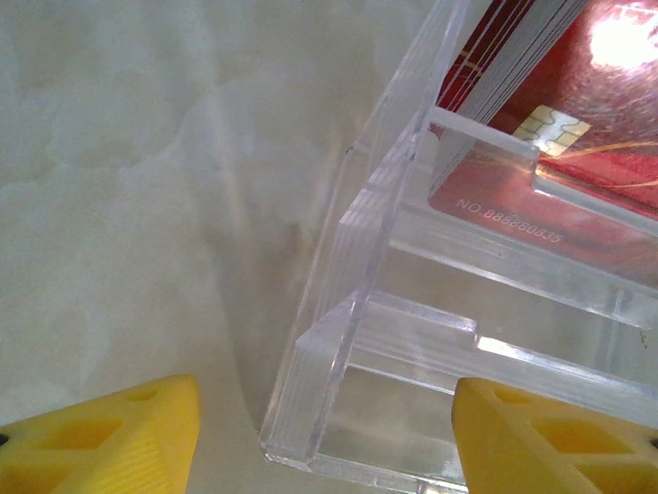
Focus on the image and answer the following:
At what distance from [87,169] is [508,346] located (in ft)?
0.452

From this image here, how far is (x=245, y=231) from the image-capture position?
0.119 metres

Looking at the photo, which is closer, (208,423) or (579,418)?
(579,418)

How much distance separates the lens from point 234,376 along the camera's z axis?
0.378 ft

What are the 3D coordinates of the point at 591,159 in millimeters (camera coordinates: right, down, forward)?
(51, -17, 75)

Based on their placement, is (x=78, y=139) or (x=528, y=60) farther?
(x=78, y=139)

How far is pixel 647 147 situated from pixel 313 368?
3.67 inches

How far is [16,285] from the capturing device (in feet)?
0.351

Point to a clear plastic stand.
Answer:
[411,309]

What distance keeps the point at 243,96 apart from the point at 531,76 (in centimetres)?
8.2

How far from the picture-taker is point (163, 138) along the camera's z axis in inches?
4.59

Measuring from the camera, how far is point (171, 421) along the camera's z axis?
7.9 cm

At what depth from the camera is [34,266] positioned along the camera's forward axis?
108 mm

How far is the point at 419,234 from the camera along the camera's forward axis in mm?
125

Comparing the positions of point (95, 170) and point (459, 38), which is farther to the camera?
point (95, 170)

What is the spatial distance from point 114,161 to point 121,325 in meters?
0.046

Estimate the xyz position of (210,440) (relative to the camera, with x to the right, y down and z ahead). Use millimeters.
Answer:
(-31, 53, 113)

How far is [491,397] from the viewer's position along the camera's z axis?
79mm
